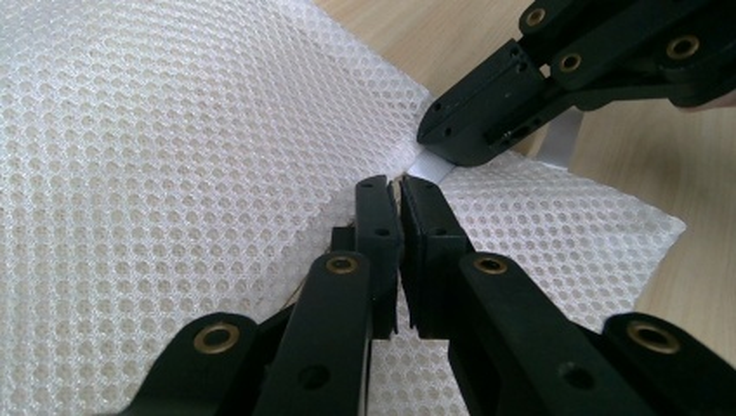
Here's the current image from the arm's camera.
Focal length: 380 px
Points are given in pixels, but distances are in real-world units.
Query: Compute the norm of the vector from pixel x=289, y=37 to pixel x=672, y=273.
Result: About 17.9 cm.
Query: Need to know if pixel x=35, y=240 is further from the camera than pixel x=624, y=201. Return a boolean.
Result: False
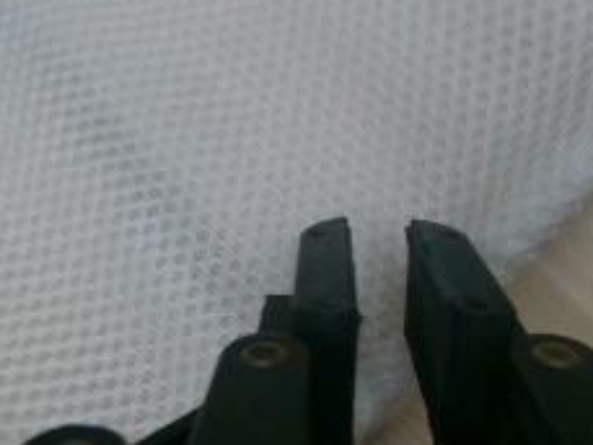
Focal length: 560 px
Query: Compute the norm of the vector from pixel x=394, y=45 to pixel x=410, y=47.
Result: About 0.4 cm.
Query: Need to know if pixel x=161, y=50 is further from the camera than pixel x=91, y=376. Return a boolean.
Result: True
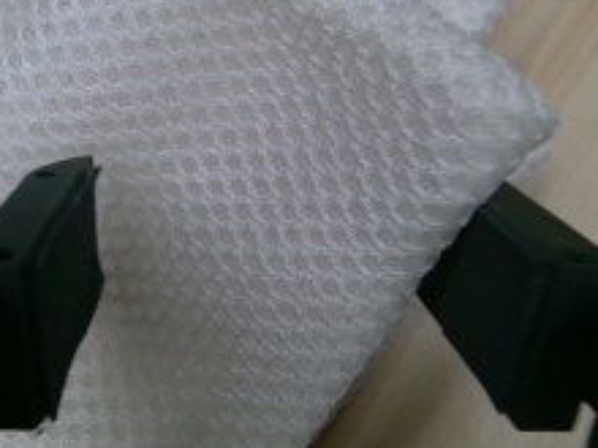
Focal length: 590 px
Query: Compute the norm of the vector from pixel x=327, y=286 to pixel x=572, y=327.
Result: About 3.5 cm.
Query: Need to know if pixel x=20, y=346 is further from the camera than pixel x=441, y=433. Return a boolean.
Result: False
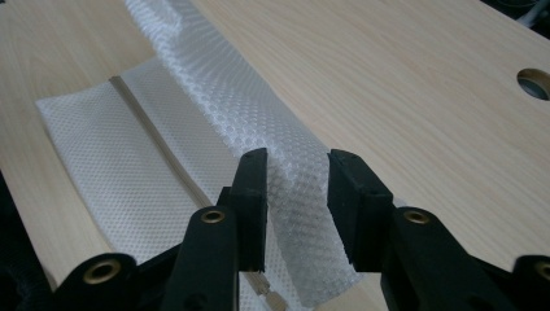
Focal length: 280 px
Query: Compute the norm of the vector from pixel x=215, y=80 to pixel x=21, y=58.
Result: About 32.3 cm.
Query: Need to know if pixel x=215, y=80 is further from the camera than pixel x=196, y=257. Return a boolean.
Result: True
